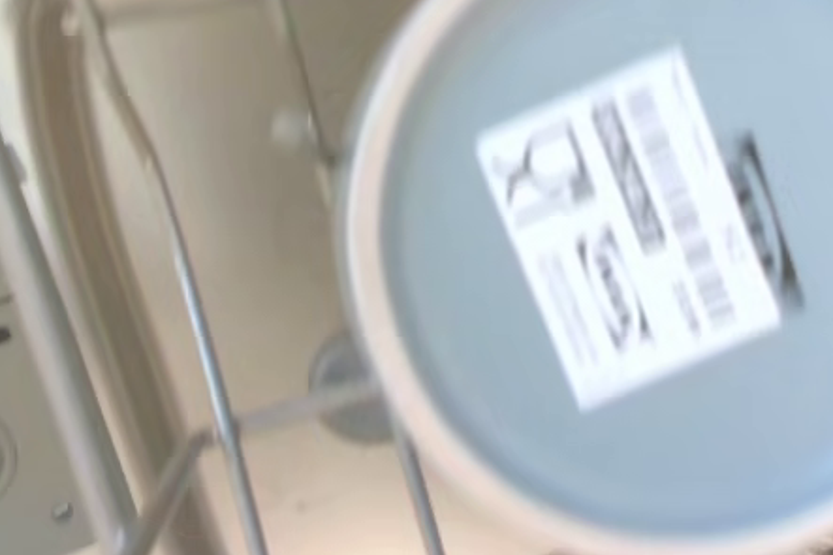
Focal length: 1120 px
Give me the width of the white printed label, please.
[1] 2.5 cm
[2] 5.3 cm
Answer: [1]
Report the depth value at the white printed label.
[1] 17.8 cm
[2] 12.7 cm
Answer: [2]
